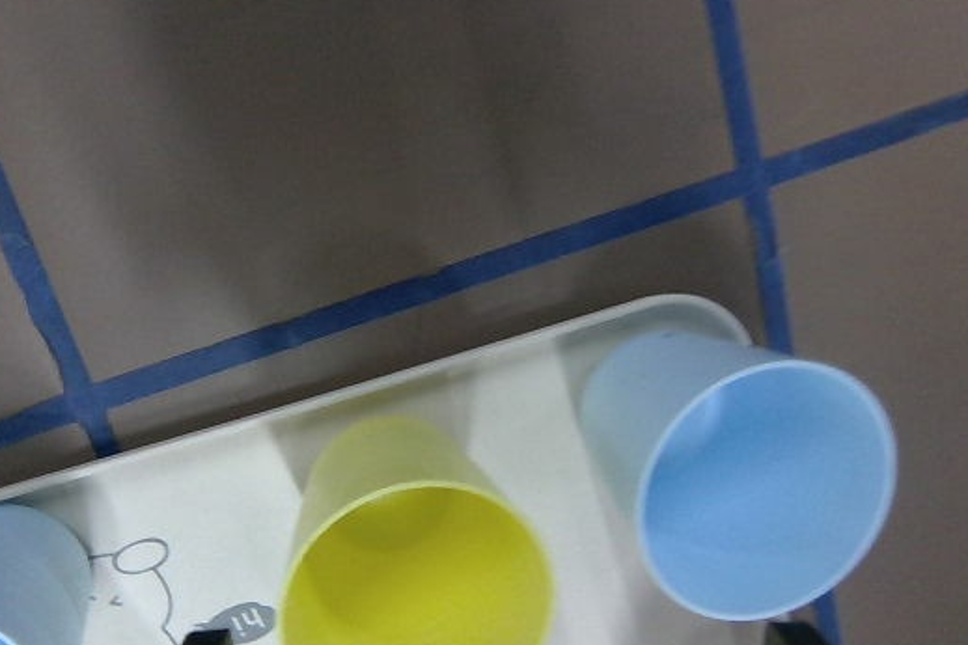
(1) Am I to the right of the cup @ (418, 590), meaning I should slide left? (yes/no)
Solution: yes
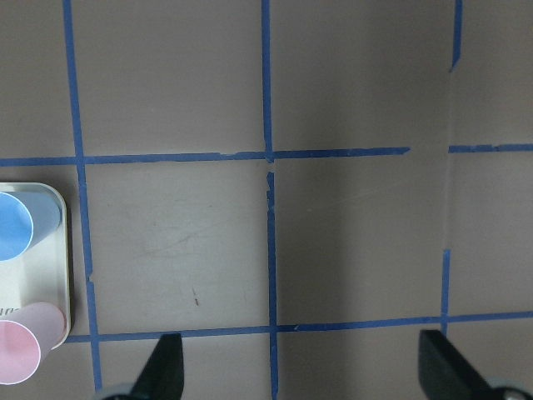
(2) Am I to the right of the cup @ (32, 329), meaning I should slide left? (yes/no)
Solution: yes
